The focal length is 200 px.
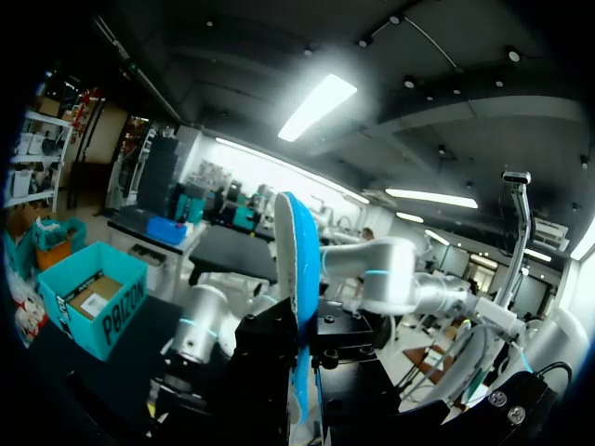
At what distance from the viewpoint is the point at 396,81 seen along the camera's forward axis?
5.903ft

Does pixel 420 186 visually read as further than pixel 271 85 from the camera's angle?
Yes

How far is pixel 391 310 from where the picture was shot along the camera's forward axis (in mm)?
383

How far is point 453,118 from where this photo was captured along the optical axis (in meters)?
1.547

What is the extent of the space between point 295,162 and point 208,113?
3.277m

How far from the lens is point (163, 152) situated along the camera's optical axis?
4.336 ft

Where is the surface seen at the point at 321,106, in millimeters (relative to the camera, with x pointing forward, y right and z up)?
(1881, 165, 1389)

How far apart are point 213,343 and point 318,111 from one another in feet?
7.813

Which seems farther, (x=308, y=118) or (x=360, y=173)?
(x=360, y=173)

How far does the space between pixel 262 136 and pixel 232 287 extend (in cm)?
485.4

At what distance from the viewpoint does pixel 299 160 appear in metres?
5.939

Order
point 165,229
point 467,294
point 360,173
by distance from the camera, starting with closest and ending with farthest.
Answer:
point 467,294 → point 165,229 → point 360,173

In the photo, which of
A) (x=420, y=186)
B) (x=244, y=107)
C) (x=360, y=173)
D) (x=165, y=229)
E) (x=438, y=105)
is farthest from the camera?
(x=360, y=173)

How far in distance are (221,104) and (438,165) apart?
569.7cm

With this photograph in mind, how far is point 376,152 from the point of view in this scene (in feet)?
14.559

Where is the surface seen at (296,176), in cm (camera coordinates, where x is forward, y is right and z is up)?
(638.0, -34.3, 181.1)

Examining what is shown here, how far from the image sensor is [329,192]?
672.3 centimetres

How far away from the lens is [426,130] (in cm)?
270.6

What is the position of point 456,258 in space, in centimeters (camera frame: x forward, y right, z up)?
(596.8, 586.5, -110.7)

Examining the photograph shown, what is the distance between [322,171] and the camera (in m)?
6.189

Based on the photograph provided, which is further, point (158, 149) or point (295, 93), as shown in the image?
point (295, 93)

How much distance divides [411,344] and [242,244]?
9.498 ft

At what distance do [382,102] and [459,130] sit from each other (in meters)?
1.370
